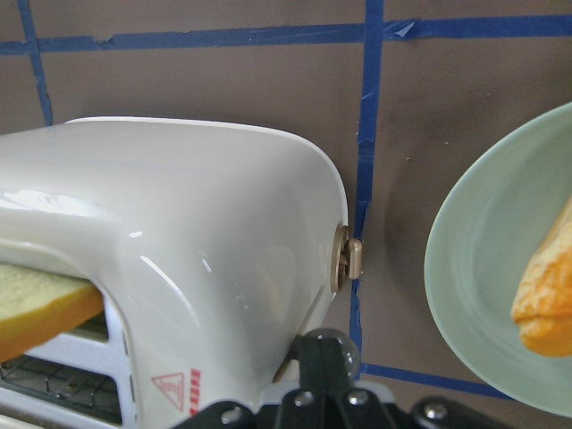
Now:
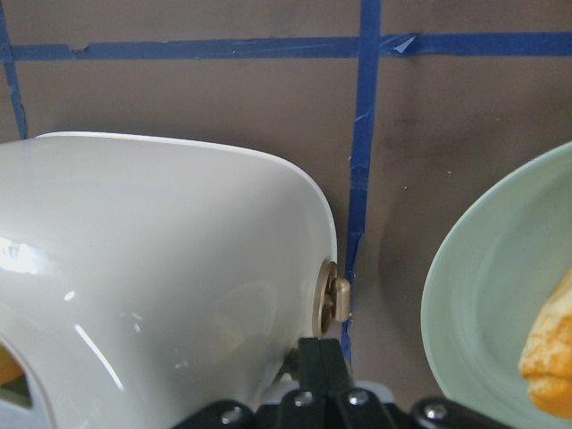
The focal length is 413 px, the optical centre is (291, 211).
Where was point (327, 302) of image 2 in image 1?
[342, 261]
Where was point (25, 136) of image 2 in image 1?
[51, 123]
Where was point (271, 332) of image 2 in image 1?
[301, 277]
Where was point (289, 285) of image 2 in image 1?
[312, 241]
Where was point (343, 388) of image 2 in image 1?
on the gripper
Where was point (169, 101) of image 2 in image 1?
[190, 86]
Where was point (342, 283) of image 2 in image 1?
[355, 243]
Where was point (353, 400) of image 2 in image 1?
on the gripper
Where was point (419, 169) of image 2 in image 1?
[420, 141]
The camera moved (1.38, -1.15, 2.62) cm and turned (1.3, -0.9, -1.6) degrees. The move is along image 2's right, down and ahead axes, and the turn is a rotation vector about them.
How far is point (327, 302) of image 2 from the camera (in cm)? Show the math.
Match in image 1: (342, 261)
Lens distortion: small
With the camera's turn undone = (342, 261) rotated by (-1.3, 0.9, 1.6) degrees = (347, 272)
Disparity in y = 272 − 302 = -30 px
Pixels from centre = 272 − 211 = 61 px
Depth = (focal length × move down − pixels from centre × move ahead) / disparity = (413 × (-1.15) − 61 × 2.62) / (-30) = (-474.95 − 159.82) / (-30) = -634.77 / (-30) = 21.2 cm
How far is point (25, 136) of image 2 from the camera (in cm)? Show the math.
Match in image 1: (51, 123)
Lens distortion: small
With the camera's turn undone = (51, 123) rotated by (-1.3, 0.9, 1.6) degrees = (63, 127)
Disparity in x = 63 − 25 = 38 px
Pixels from centre = 63 − 291 = -228 px
Depth = (focal length × move right − pixels from centre × move ahead) / disparity = (413 × 1.38 − (-228) × 2.62) / 38 = (569.94 − (-597.36)) / 38 = 1167.3 / 38 = 30.7 cm
